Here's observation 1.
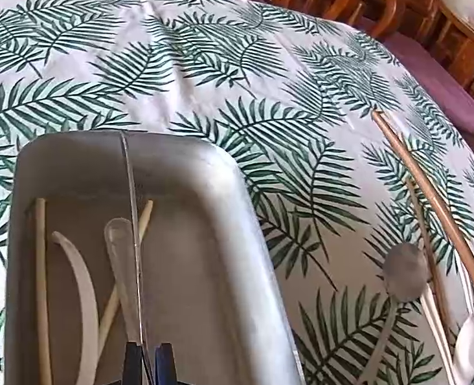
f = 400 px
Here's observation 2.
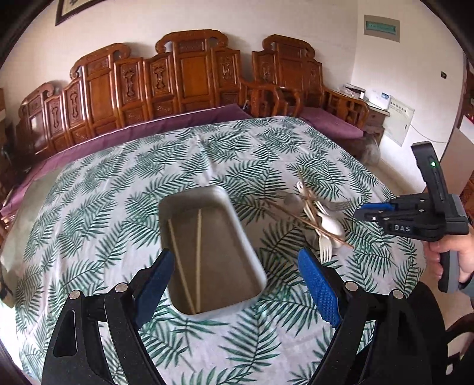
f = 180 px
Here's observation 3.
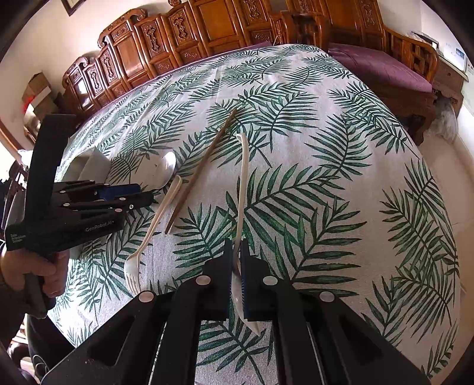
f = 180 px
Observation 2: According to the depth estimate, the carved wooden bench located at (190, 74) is 40.5 inches from the camera.
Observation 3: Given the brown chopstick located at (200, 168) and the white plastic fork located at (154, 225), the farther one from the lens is the brown chopstick.
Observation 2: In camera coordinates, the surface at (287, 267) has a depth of 10.9 inches.
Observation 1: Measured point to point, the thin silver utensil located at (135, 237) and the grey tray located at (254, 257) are 2.9 inches apart.
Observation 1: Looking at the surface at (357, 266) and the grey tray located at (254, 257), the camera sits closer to the grey tray located at (254, 257).
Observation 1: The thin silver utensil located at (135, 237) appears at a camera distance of 9.0 inches.
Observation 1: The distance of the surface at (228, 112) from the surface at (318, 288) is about 7.2 inches.
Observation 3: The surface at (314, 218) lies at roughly 6.0 inches from the camera.
